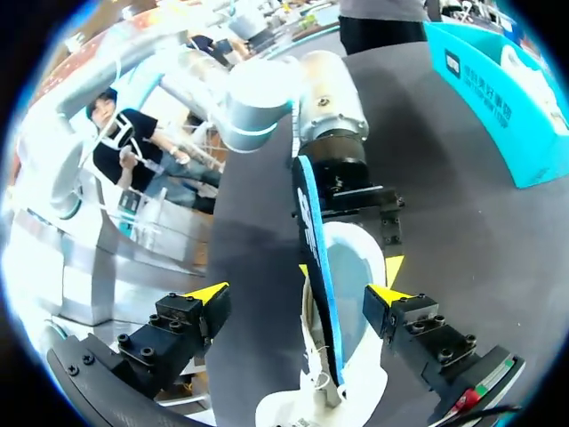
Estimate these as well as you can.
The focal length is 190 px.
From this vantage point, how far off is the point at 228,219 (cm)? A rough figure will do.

Approximately 41 cm.

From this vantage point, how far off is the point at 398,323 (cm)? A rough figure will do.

Approximately 6 cm.

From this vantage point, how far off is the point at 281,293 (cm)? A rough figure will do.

Approximately 28 cm.

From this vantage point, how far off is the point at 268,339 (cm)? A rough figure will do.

Approximately 26 cm.

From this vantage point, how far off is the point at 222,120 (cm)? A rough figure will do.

Approximately 27 cm.

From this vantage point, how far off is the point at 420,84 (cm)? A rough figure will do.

Approximately 27 cm.

